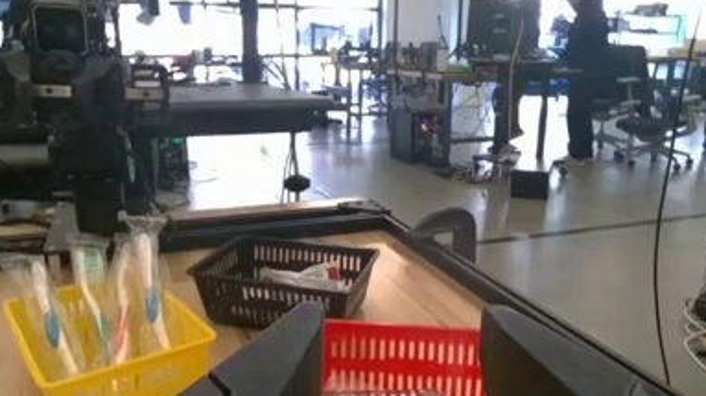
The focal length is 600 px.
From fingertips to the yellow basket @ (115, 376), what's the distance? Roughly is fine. 32 cm.
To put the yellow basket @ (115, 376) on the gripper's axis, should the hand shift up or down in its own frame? Down.
